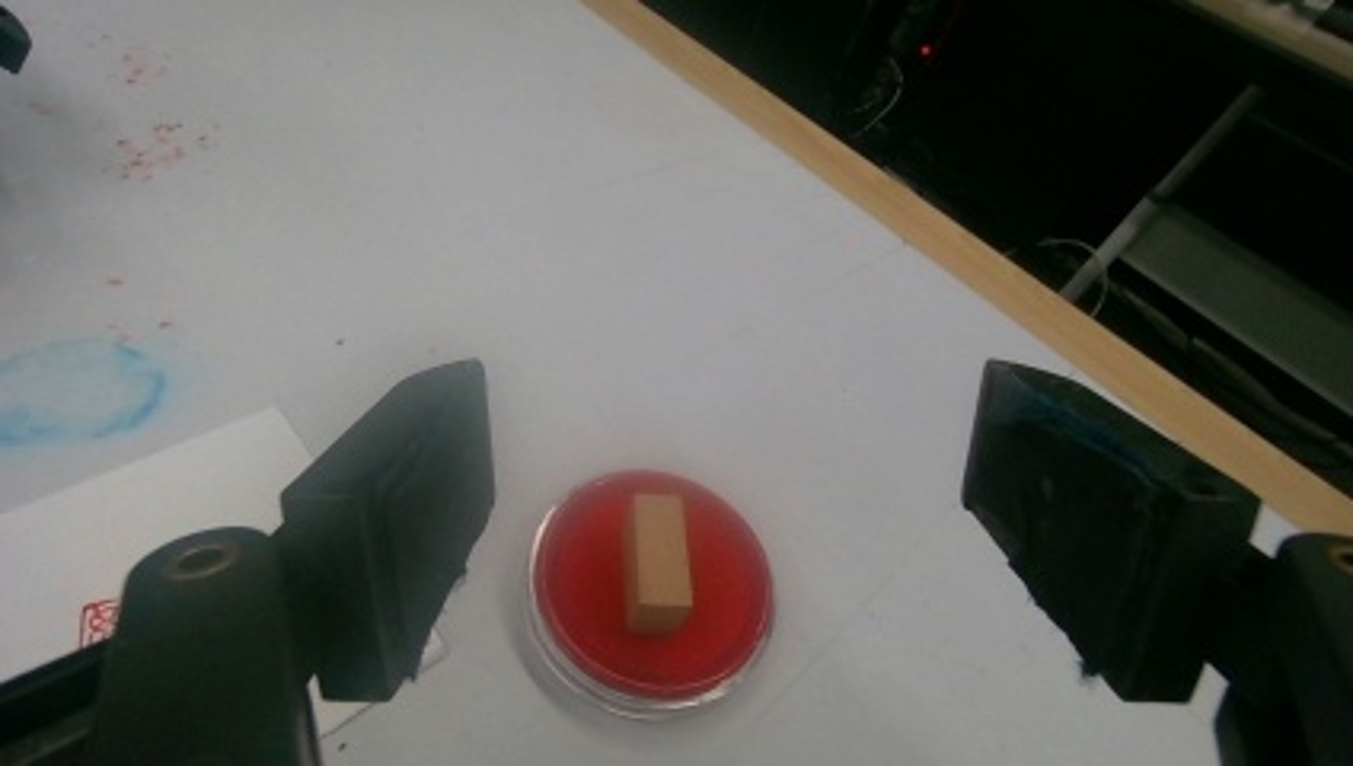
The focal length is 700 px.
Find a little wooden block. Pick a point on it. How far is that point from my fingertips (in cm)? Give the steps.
Where the fingertips would meet: pixel (730, 423), depth: about 11.2 cm
Little wooden block: pixel (655, 560), depth: about 19.4 cm
Ahead = object depth - fingertip depth = 19.4 - 11.2 = 8.2 cm
Right of the fingertips: about -1.4 cm
Down from the fingertips: about 4.3 cm
Distance = sqrt(ahead^2 + right^2 + down^2) = sqrt(8.2^2 + (-1.4)^2 + 4.3^2) = 9.4 cm
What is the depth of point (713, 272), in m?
0.353
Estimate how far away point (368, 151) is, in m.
0.345
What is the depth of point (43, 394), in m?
0.220
